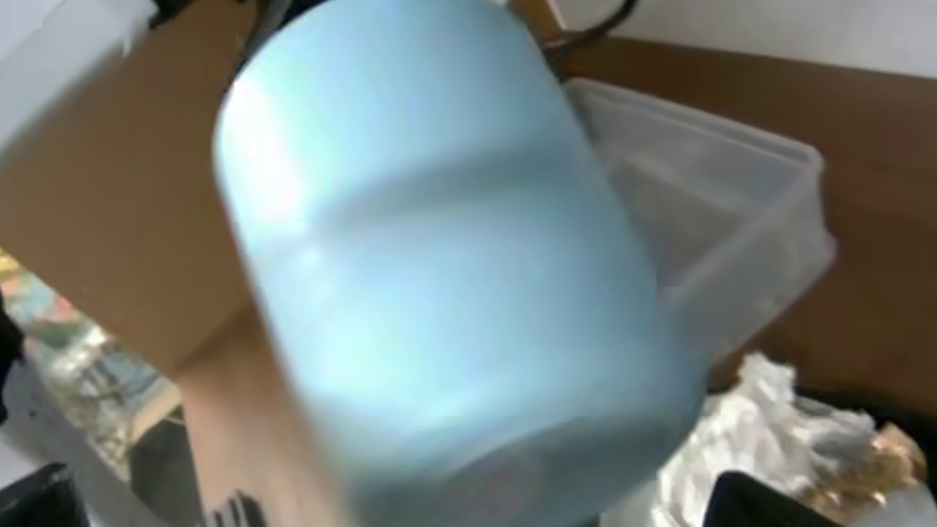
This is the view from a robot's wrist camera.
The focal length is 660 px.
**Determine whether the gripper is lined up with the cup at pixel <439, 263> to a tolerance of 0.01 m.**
no

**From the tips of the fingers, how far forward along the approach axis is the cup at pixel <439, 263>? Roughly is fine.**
0.03 m forward.

